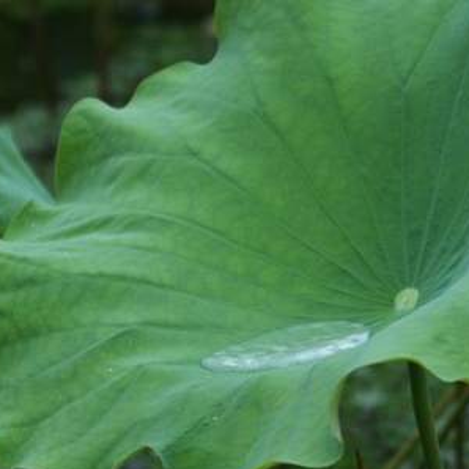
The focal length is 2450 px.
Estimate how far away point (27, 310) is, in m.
1.36
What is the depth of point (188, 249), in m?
1.40
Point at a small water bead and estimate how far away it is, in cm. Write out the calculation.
Position in the image: (288, 347)
Endpoints: (202, 364), (367, 331)
Size in pixels = √((367 − 202)² + (364 − 331)²) = 168 px
Physical size ≈ 9.0 cm
Depth = focal length × physical size ÷ size in pixels = 2450 × 9.0 ÷ 168 = 131.2 cm
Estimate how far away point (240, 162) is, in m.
1.44
